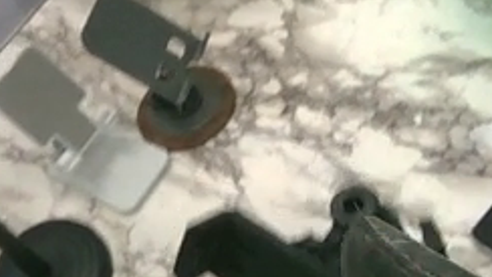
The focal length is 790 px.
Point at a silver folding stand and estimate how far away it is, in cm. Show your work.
Position in the image: (101, 158)
Edge pixels: (2, 79), (147, 194)
Span in pixels = √((147 − 2)² + (194 − 79)²) = 185 px
Actual span ≈ 15.5 cm
Depth = focal length × actual span / span in pixels = 790 × 15.5 / 185 = 66.2 cm
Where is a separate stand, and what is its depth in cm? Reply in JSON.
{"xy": [190, 100], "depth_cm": 70.8}
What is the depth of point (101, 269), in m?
0.64
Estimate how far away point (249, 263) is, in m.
0.28
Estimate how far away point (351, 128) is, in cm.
63.0
